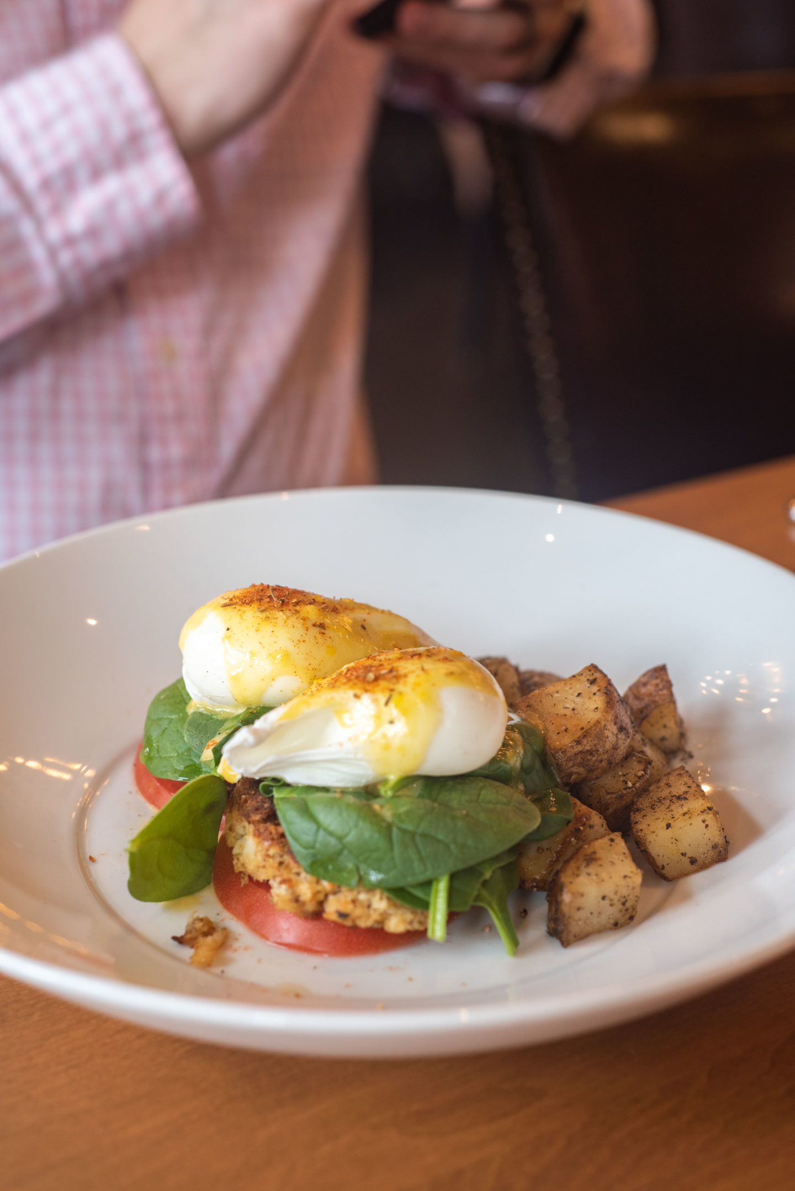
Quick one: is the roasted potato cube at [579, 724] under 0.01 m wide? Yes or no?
No
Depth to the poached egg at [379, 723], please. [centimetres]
38.4 cm
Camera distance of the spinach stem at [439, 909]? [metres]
0.374 m
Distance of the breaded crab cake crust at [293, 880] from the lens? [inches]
15.4 in
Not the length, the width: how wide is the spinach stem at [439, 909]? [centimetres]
0.5 cm
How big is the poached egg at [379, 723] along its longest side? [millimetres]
75 mm
